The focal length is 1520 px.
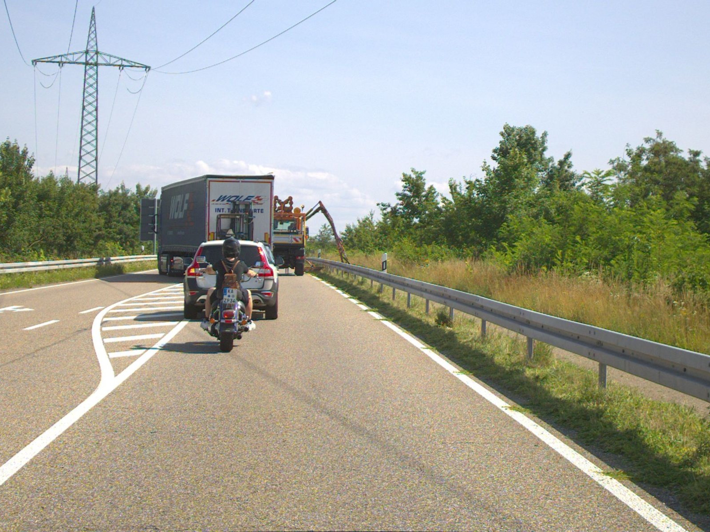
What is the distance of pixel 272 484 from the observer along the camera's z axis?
9.51 m

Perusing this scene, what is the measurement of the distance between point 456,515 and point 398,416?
477cm

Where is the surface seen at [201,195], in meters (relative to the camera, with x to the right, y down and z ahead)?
(-6.22, -2.85, 61.64)

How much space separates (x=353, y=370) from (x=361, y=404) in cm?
372

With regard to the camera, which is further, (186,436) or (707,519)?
(186,436)

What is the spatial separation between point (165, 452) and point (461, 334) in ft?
42.2

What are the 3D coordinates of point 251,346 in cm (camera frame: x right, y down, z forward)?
(-149, 114, 2188)

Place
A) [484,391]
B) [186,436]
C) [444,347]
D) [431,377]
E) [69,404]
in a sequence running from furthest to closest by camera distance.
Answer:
[444,347], [431,377], [484,391], [69,404], [186,436]

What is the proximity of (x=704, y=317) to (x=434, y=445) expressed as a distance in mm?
12249

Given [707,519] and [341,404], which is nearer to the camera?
[707,519]

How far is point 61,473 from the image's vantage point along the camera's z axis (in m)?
9.70

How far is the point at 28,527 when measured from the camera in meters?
8.01

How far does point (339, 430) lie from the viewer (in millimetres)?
12208

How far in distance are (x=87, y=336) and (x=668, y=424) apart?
1277 cm

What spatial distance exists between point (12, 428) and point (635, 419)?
507cm

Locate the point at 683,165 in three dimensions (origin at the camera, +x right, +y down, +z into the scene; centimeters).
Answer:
(1245, -380, 5777)

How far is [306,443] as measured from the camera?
11271mm

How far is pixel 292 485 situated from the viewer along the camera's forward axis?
9.41 meters

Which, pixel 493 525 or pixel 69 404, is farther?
pixel 69 404

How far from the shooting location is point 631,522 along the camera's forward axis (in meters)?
8.35

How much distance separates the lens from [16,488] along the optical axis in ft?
30.1

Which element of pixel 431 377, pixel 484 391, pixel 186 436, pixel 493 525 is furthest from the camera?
pixel 431 377

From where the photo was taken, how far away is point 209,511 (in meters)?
8.49
